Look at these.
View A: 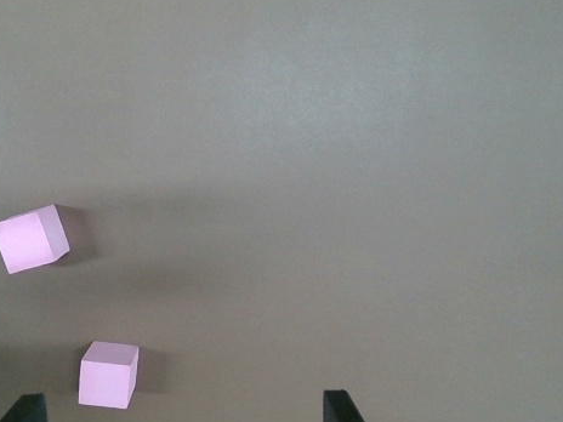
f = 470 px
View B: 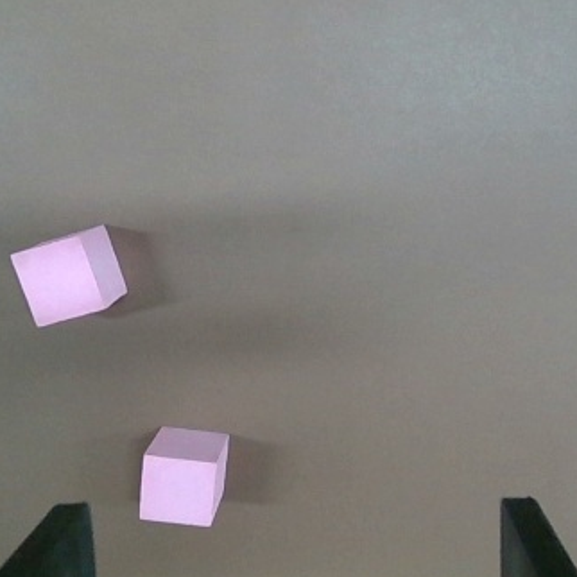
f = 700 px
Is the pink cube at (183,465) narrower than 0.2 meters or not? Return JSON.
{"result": true}
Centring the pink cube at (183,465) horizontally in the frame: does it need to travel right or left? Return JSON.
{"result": "right"}
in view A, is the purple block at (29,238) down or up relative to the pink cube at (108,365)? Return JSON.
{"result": "up"}
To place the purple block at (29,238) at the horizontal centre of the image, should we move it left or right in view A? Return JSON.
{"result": "right"}
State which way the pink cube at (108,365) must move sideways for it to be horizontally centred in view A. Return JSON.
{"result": "right"}
